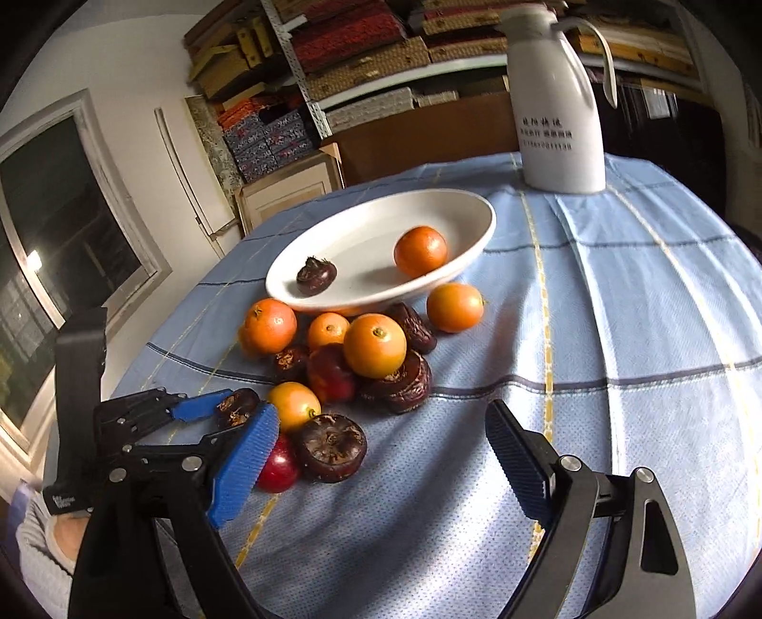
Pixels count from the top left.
Relative to the camera, where is the big mandarin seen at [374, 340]? Axes are x right, y down, z forward; units are centimetres. (-0.4, 0.9, 15.6)
